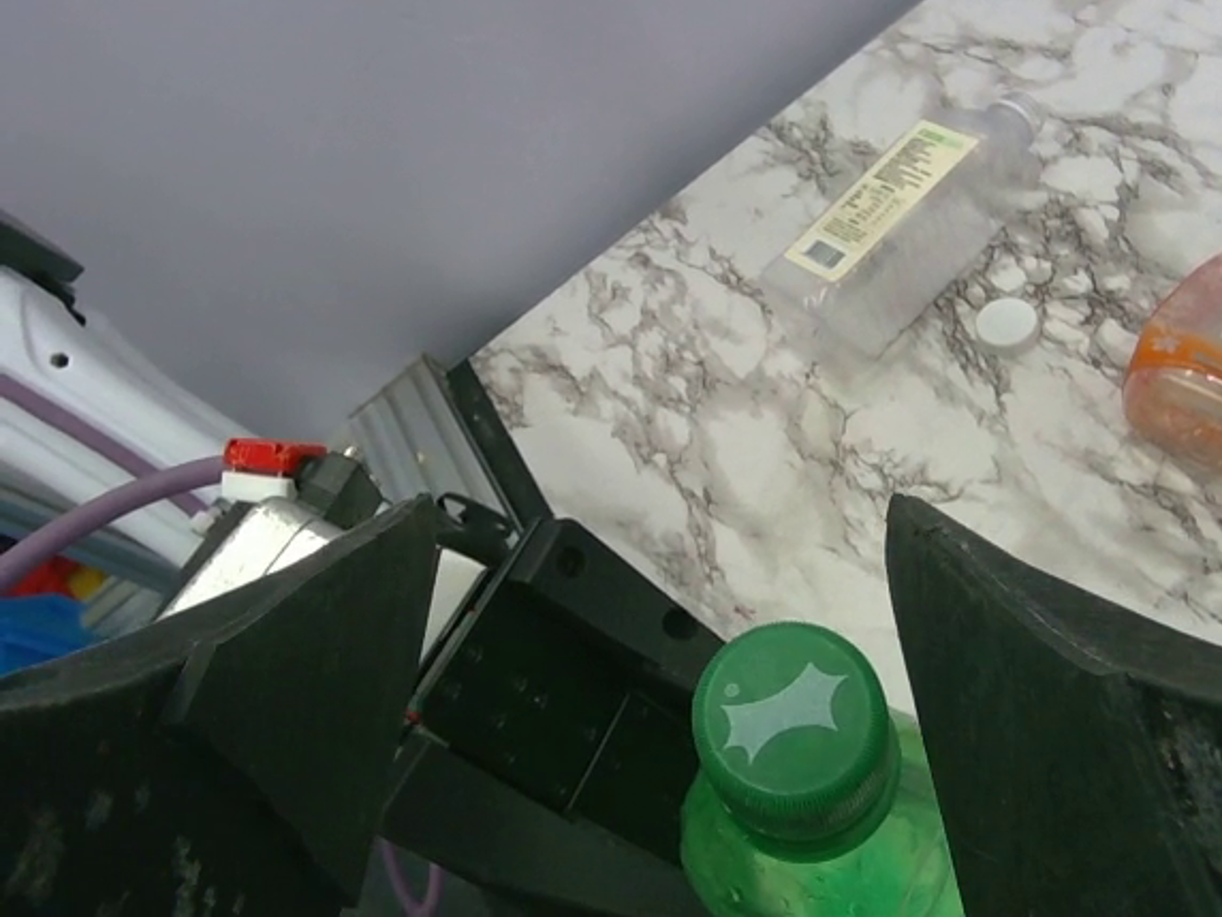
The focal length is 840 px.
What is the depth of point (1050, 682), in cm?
7.9
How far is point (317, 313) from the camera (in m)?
0.704
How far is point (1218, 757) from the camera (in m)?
0.053
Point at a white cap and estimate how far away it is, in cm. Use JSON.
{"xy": [1009, 323], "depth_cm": 55.0}
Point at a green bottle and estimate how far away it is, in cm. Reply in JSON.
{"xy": [808, 809], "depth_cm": 11.4}
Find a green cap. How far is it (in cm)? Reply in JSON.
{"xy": [795, 740], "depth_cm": 11.9}
